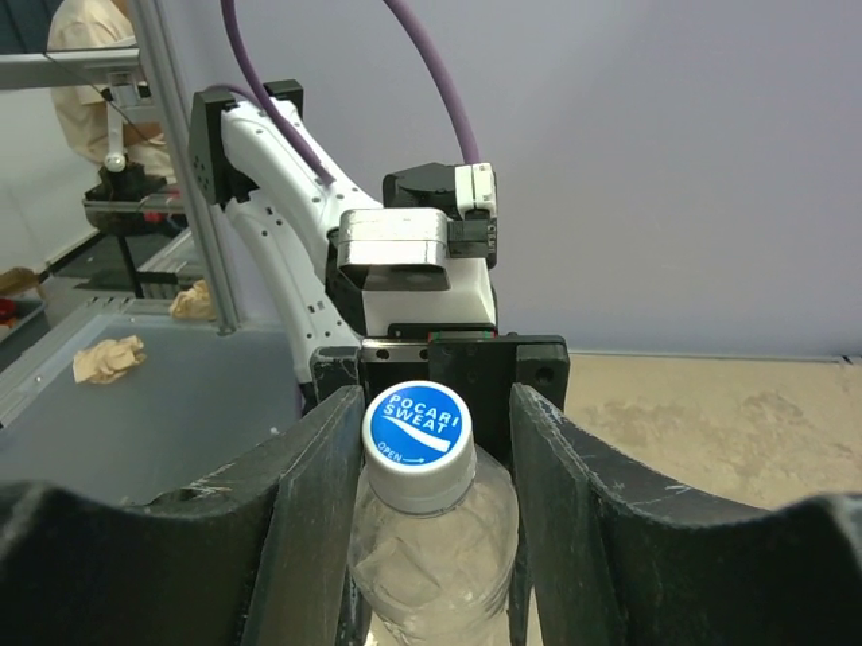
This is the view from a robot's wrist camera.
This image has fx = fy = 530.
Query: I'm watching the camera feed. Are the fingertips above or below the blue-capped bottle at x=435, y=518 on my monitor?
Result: Above.
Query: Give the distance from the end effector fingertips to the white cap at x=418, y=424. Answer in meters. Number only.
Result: 0.014
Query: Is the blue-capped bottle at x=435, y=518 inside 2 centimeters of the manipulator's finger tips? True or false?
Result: False.
